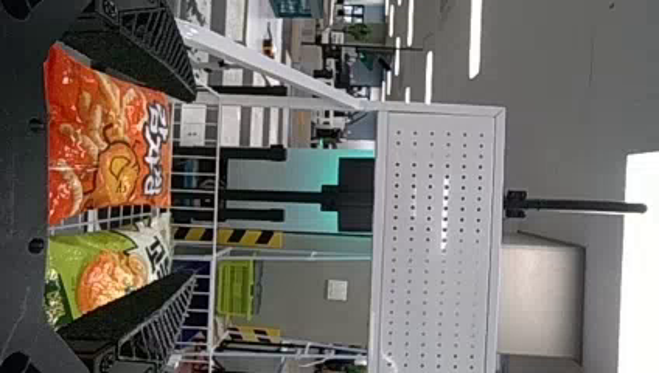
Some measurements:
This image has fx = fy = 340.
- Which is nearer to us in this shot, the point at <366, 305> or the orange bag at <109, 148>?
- The orange bag at <109, 148>.
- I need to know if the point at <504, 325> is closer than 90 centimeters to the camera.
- No.
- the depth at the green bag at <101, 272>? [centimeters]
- Roughly 33.1 centimeters.
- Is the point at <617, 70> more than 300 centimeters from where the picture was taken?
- No.
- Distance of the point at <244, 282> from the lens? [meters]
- Roughly 1.889 meters.
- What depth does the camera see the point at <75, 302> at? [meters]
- Roughly 0.306 meters.
